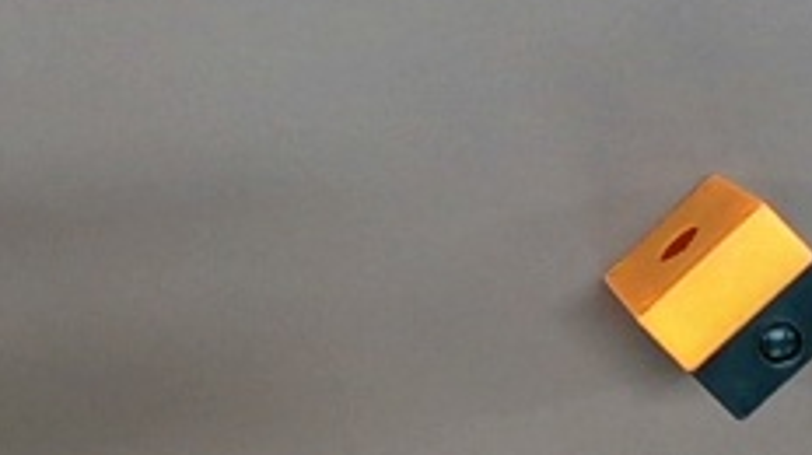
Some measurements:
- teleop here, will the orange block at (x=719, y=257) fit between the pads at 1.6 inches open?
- No
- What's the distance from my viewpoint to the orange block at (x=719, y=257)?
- 0.553 metres
